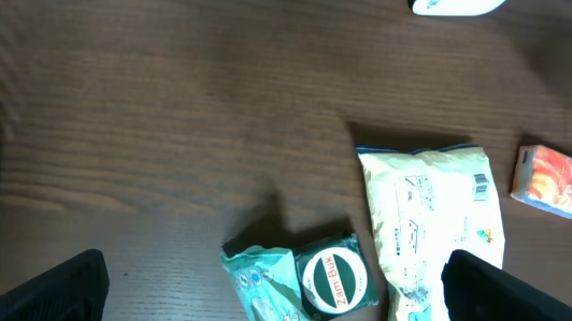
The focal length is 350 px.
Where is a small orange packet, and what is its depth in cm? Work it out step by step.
Pixel: (557, 184)
Edges: (548, 210), (567, 155)
Size in the image = sqrt((567 - 548)**2 + (210 - 155)**2) = 58 px
Actual size ~ 5.3 cm
Depth = focal length * actual size / size in the image = 350 * 5.3 / 58 = 32.0 cm
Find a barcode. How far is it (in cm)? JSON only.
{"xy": [481, 179], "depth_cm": 29.4}
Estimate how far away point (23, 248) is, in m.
0.29
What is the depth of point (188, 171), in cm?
31.3
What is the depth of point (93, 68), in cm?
31.2
